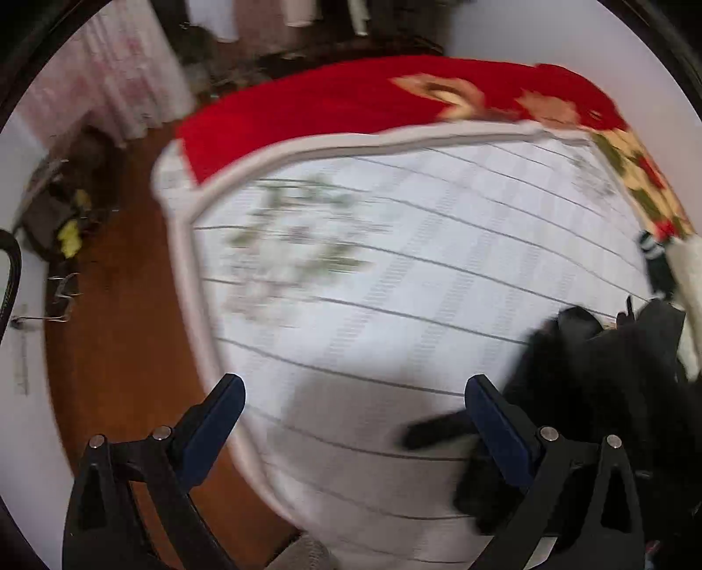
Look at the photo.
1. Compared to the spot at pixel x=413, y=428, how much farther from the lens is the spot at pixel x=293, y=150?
0.075 m
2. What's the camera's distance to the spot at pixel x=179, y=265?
0.286 m
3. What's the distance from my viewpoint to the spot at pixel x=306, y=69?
0.369 m
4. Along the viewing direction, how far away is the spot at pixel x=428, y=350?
0.214 m
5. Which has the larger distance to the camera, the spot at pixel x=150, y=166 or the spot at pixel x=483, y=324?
the spot at pixel x=150, y=166
